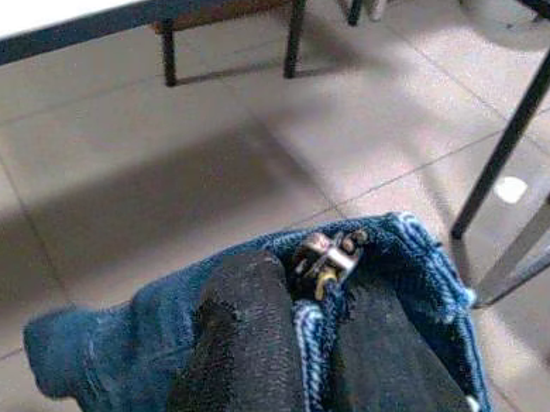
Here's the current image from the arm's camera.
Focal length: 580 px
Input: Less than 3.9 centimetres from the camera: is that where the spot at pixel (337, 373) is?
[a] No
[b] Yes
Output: a
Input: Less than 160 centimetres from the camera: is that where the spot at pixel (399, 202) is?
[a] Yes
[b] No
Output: a
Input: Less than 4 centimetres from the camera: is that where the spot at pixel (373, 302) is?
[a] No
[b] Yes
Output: a
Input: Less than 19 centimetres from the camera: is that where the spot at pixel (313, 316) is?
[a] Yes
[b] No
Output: a
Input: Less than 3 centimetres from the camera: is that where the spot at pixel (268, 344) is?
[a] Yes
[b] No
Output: b
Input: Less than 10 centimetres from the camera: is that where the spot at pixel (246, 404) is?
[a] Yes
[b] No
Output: a
